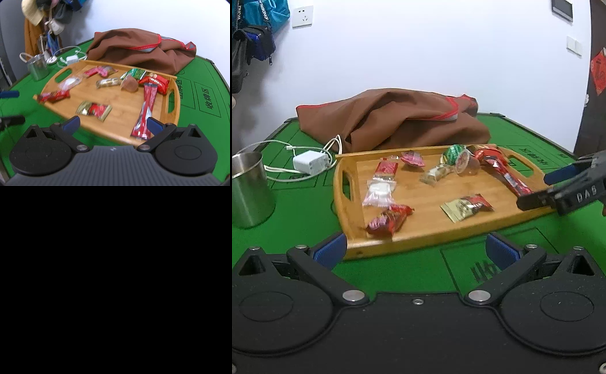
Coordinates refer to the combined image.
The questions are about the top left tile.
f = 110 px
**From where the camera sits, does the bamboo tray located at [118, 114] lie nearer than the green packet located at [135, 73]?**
Yes

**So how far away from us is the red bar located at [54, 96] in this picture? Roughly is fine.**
25 centimeters

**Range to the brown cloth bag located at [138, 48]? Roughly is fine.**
32 centimeters

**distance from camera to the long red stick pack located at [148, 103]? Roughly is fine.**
22 centimeters

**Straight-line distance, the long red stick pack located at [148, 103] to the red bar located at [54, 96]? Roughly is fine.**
23 centimeters

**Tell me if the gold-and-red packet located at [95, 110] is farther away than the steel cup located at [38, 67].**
No

